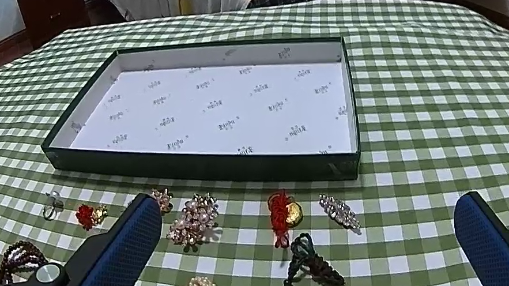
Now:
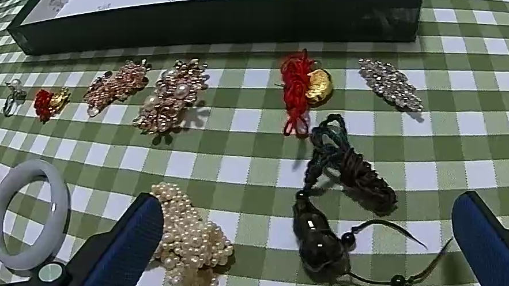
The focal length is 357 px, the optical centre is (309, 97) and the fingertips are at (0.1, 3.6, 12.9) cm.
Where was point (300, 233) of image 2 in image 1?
out of view
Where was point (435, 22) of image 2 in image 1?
[372, 162]
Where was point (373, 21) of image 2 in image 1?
[328, 169]
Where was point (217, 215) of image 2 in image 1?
out of view
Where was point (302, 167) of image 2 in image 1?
[286, 265]
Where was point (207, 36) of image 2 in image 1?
[213, 175]
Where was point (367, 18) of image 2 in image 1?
[324, 167]
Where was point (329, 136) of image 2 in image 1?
[302, 247]
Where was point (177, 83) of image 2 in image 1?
[199, 212]
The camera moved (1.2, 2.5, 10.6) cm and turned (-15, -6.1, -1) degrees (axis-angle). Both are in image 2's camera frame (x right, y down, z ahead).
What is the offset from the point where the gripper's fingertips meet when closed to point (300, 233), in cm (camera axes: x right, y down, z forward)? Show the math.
Same point in image 1: out of view, so can't triangulate
Depth ≈ 13.3 cm
Right of the camera ≈ -0.4 cm
Down from the camera ≈ 5.3 cm
From the fingertips = (right, down, depth) − fingertips = (-0.4, 5.3, 13.3) − (0.1, 3.6, 12.9) = (-0.5, 1.7, 0.4) cm
Between the fingers? maybe
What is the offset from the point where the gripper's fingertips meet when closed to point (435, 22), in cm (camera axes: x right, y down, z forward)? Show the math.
Same point in image 1: (372, 162)
Lens distortion: too large to triangulate
Depth ≈ 21.6 cm
Right of the camera ≈ 8.1 cm
Down from the camera ≈ -4.9 cm
From the fingertips = (right, down, depth) − fingertips = (8.1, -4.9, 21.6) − (0.1, 3.6, 12.9) = (8.0, -8.5, 8.7) cm
Between the fingers? no
